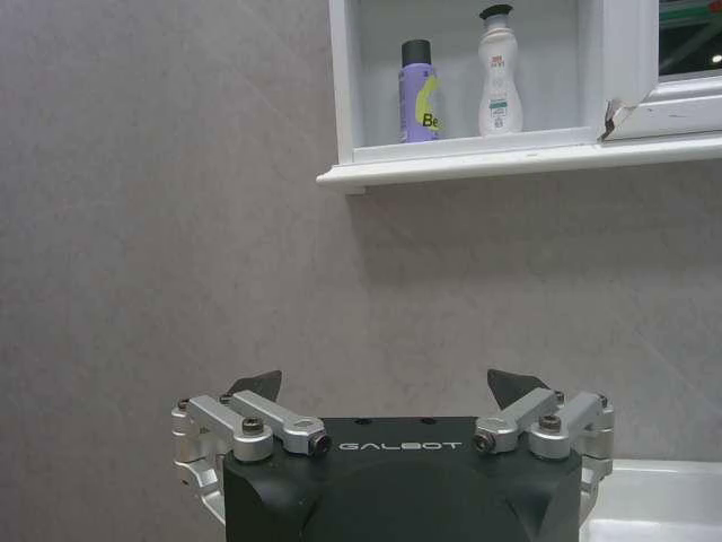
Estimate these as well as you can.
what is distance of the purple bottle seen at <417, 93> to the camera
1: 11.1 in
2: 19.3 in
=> 2: 19.3 in
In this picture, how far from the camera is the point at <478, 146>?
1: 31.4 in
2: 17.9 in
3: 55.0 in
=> 2: 17.9 in
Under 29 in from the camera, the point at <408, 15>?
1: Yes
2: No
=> 1: Yes
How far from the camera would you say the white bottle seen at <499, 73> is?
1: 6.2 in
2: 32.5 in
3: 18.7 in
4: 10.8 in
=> 3: 18.7 in
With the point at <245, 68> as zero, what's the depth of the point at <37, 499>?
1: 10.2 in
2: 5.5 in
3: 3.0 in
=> 2: 5.5 in
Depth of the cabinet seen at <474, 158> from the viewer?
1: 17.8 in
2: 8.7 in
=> 1: 17.8 in
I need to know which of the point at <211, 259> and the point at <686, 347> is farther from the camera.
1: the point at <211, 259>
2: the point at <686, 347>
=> 1: the point at <211, 259>
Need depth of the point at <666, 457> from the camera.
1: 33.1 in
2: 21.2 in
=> 2: 21.2 in
